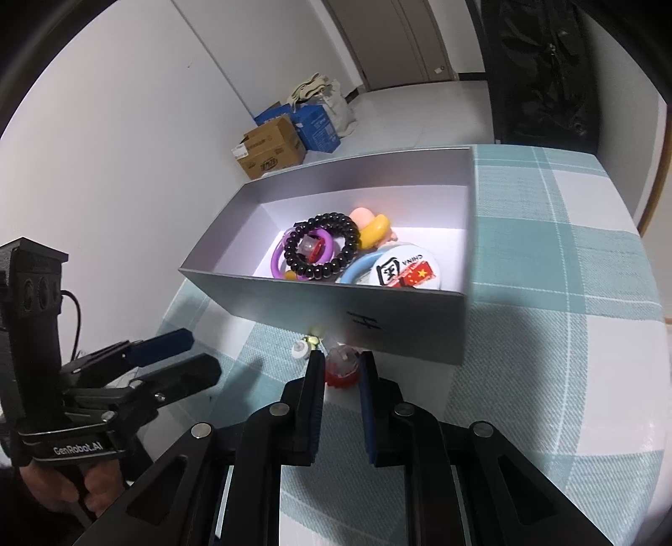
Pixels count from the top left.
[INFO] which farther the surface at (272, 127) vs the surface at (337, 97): the surface at (337, 97)
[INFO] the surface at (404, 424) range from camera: 7.1 cm
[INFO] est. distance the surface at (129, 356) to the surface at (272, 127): 104.4 cm
